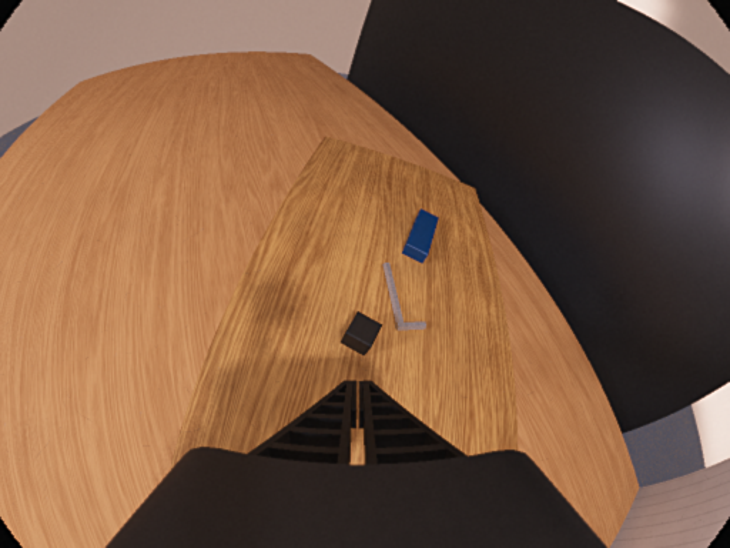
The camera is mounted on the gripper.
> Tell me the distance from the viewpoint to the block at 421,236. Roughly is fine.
~334 mm
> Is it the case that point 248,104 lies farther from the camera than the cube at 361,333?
yes
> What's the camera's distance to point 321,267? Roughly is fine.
~286 mm
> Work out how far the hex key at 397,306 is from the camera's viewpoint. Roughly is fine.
~273 mm
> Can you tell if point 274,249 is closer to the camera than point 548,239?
yes
